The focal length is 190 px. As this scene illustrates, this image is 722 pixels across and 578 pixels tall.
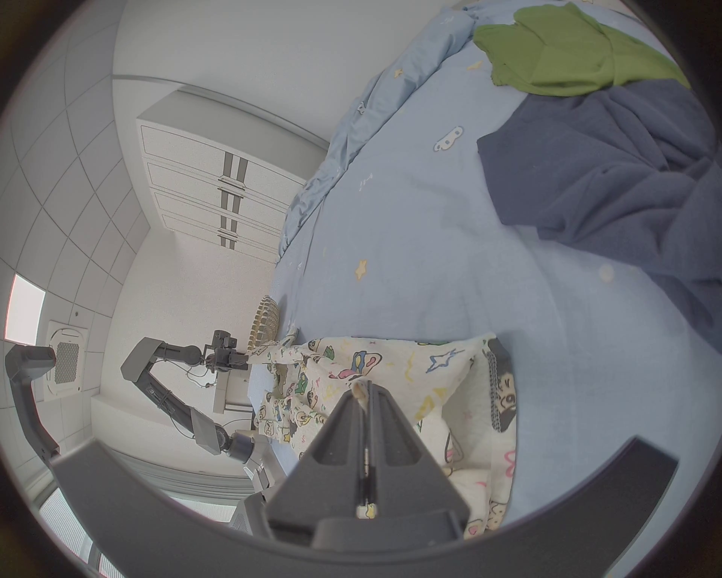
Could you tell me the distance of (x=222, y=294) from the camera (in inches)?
94.05

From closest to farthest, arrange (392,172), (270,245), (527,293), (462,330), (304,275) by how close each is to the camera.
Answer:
(527,293) → (462,330) → (392,172) → (304,275) → (270,245)

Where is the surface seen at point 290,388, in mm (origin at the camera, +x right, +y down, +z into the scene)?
(-152, 218, 385)

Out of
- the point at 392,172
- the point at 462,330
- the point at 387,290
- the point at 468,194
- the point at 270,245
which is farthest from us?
the point at 270,245

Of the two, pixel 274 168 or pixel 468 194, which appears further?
pixel 274 168

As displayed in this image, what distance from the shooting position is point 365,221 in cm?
35.6

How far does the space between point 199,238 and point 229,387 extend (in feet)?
7.761

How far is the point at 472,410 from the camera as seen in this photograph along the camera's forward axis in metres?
0.114

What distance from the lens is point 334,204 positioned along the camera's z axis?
1.885ft

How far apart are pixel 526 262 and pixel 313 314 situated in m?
0.399

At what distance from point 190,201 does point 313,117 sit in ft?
4.568

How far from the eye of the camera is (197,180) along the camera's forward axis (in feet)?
3.957

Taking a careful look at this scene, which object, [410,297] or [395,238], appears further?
[395,238]

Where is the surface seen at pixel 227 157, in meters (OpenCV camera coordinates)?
(-0.954, -0.946, 1.069)

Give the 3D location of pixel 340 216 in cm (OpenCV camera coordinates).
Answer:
(-5.2, -19.0, 49.0)

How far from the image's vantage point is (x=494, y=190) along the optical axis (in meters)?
0.143

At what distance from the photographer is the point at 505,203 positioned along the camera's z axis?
0.128 m

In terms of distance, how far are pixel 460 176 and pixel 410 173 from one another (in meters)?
0.108

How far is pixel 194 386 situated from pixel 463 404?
3856mm

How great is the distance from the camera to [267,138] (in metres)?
1.193

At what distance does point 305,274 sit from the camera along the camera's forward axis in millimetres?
590

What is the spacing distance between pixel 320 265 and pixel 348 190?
0.221 metres

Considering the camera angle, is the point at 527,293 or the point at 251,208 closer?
the point at 527,293
